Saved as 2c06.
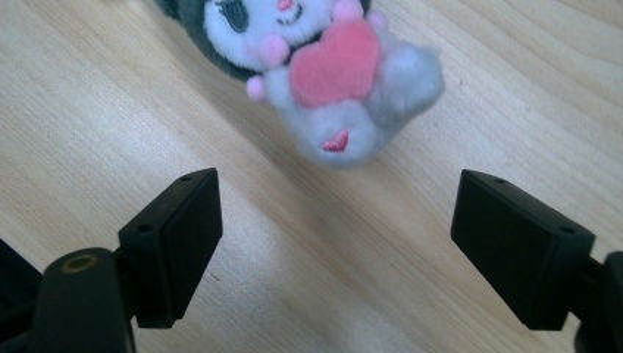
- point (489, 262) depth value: 82 mm
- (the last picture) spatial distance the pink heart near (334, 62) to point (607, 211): 147 mm
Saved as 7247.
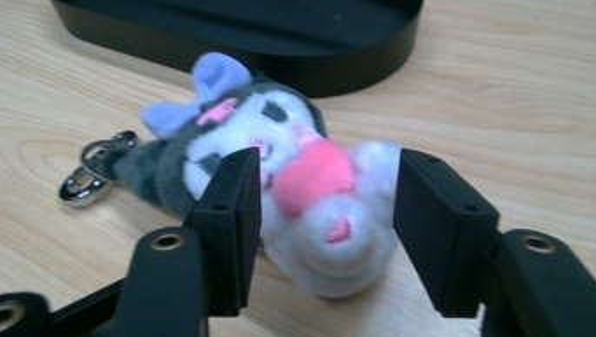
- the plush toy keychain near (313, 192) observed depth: 117 mm
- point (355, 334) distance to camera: 137 mm
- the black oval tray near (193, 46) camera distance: 228 mm
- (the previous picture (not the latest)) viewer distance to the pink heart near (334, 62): 95 mm
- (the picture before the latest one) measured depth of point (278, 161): 147 mm
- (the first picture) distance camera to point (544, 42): 144 mm
